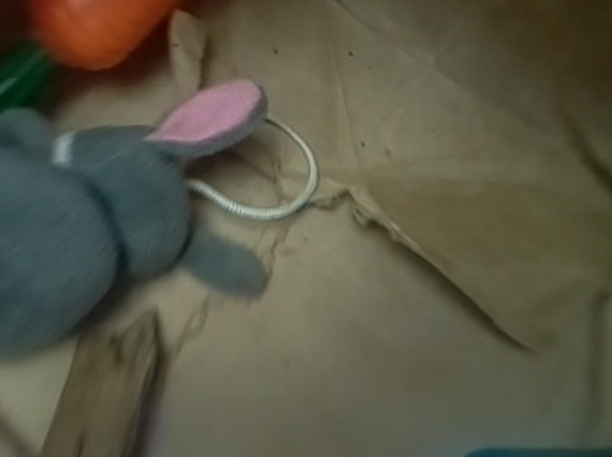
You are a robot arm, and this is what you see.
Prompt: Less than 30cm between the lens and the paper bag at pixel (462, 178)?
Response: yes

Prompt: Less than 8.1cm between the lens and the surface at (122, 225)?
Response: no

Prompt: Less than 21cm between the lens and the surface at (144, 167)?
Response: yes

Prompt: Less than 30cm between the lens and the surface at (454, 225)?
Response: yes

Prompt: Less than 8.5cm between the lens and the surface at (173, 184)?
Response: no

Prompt: Less than 8.4cm between the lens and the surface at (360, 68)?
Response: no

Prompt: Which one is closer up, the surface at (59, 430) or the surface at (327, 240)?
Response: the surface at (59, 430)

